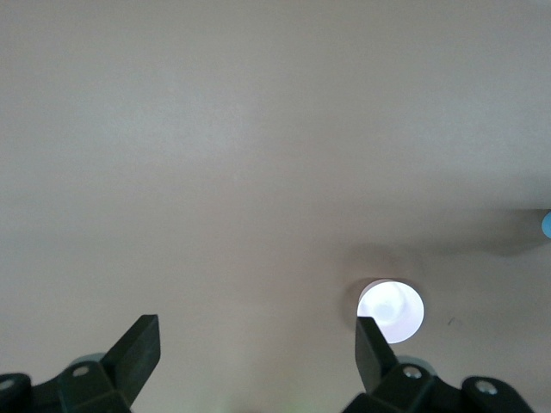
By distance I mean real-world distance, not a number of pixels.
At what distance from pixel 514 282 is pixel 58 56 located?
0.936 m

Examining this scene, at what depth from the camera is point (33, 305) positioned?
672 millimetres

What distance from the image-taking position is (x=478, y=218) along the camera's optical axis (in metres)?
0.607

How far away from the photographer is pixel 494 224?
60.8 centimetres

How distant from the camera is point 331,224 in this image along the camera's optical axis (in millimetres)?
620

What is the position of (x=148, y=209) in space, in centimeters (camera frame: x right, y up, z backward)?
(-24.5, 0.1, -63.0)

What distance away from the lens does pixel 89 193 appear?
0.630 metres

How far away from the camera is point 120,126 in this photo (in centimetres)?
60.8

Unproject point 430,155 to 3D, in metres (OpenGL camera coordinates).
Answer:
(0.271, 0.098, -0.593)

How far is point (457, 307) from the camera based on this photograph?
636 mm

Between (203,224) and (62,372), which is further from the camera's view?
(203,224)

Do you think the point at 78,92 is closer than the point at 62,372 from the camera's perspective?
No

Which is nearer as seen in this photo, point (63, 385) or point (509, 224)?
point (63, 385)

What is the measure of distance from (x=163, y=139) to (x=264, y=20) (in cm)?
27.5

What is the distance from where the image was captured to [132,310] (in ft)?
2.181

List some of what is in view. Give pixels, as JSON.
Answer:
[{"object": "blue cup", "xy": [546, 226]}]

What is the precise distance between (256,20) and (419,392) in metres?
0.611

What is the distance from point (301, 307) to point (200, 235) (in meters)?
0.241
